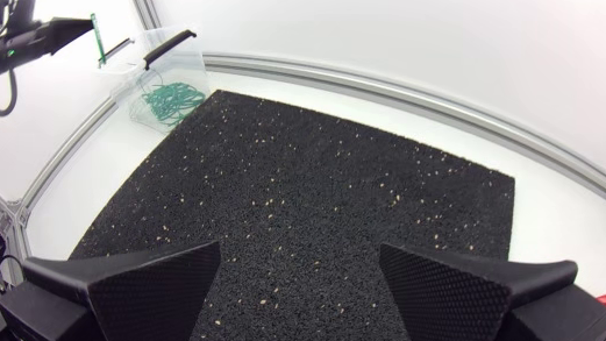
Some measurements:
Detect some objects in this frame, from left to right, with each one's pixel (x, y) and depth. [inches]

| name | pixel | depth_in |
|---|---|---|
| clear plastic bin | [159, 84] | 17.1 |
| green string | [170, 104] | 18.9 |

